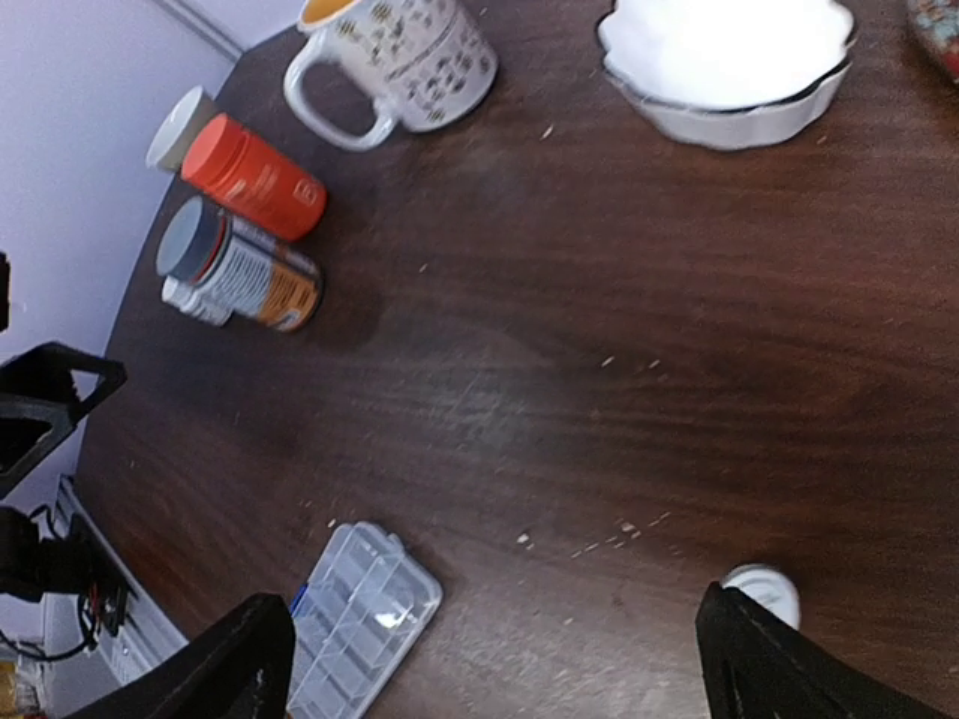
How far from the camera would you say the mug at [417, 56] is? Roughly is fine. Answer: about 270 mm
tcp to the orange bottle along the approach axis, how far
Roughly is fine. Answer: about 259 mm
Sideways and up-down adjustment to point the claw at the mug at [417, 56]? Roughly is fine. Answer: left by 45 mm and up by 146 mm
How much left-right adjustment before the fingers are lined up with the orange bottle? Roughly is fine. Answer: left by 174 mm
